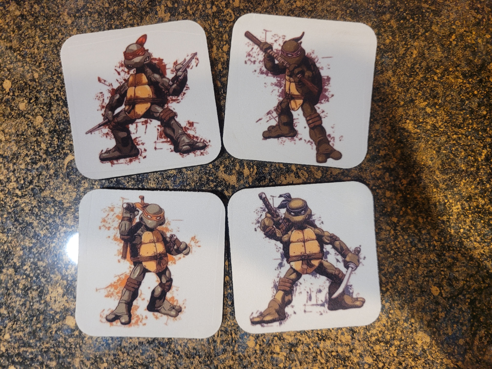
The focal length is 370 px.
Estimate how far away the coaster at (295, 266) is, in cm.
25.1
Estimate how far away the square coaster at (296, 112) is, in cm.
25.2
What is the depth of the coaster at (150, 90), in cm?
25.0
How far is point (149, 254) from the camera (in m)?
0.248
